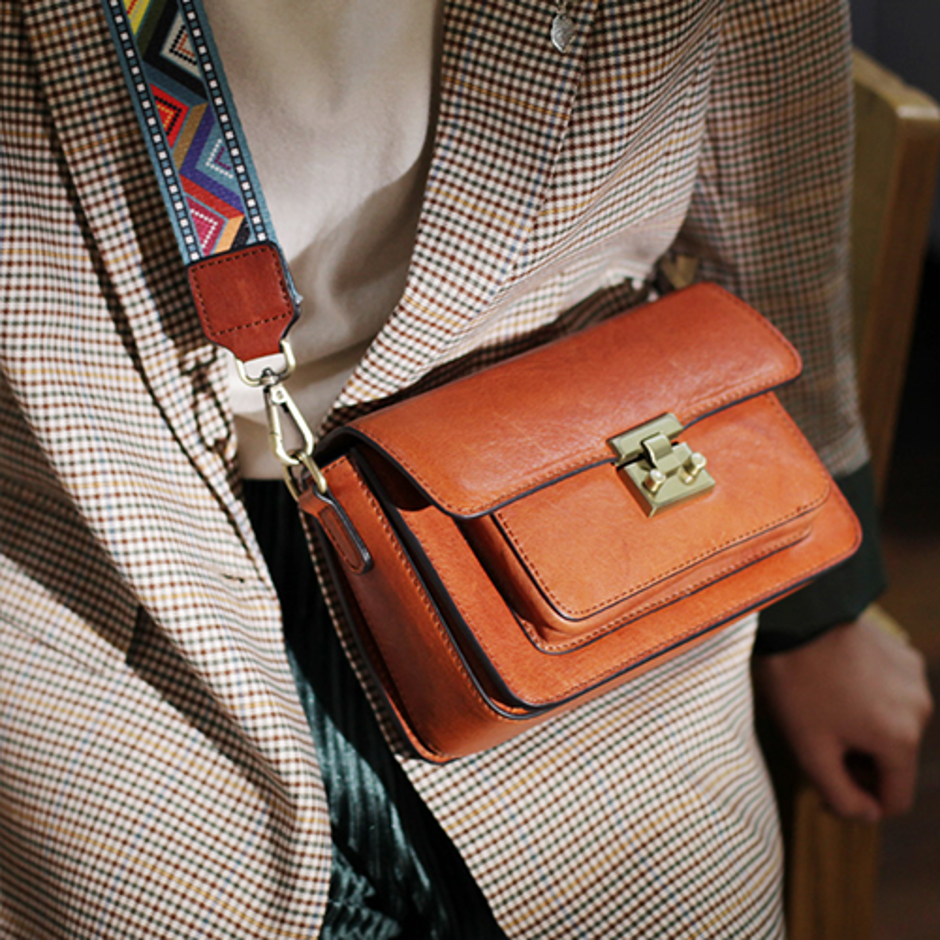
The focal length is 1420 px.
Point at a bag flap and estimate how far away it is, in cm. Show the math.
Location: (578, 397)
Opposite edges: (326, 446), (773, 329)
Apparent span = √((773 - 326)² + (446 - 329)²) = 462 px
True span ≈ 18.8 cm
Distance from the camera = focal length × true span / apparent span = 1420 × 18.8 / 462 = 57.8 cm
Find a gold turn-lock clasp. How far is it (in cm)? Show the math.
Location: (660, 465)
Opposite edges: (626, 431), (700, 495)
Apparent span = √((700 - 626)² + (495 - 431)²) = 98 px
True span ≈ 3.9 cm
Distance from the camera = focal length × true span / apparent span = 1420 × 3.9 / 98 = 56.5 cm
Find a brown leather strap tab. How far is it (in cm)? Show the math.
Location: (245, 299)
Opposite edges: (228, 252), (264, 354)
Apparent span = √((264 - 228)² + (354 - 252)²) = 108 px
True span ≈ 4.2 cm
Distance from the camera = focal length × true span / apparent span = 1420 × 4.2 / 108 = 55.2 cm
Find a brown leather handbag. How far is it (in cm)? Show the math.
Location: (572, 517)
Opposite edges: (354, 626), (798, 371)
Apparent span = √((798 - 354)² + (626 - 371)²) = 512 px
True span ≈ 20.4 cm
Distance from the camera = focal length × true span / apparent span = 1420 × 20.4 / 512 = 56.6 cm
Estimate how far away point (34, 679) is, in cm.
62.4
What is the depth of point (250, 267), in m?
0.55
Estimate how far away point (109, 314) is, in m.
0.58
